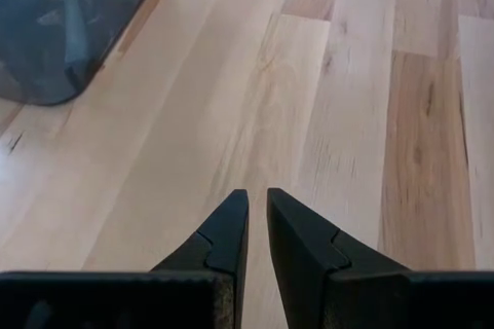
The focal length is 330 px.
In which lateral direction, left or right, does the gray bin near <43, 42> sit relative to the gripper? left
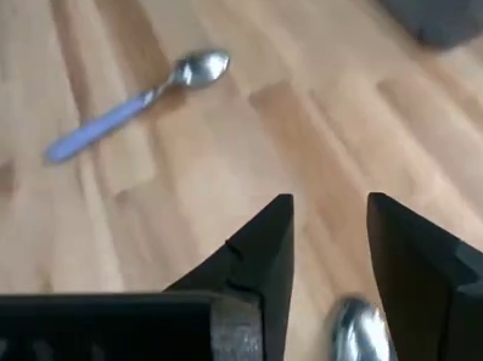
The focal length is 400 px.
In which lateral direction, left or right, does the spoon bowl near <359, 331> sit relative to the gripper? right
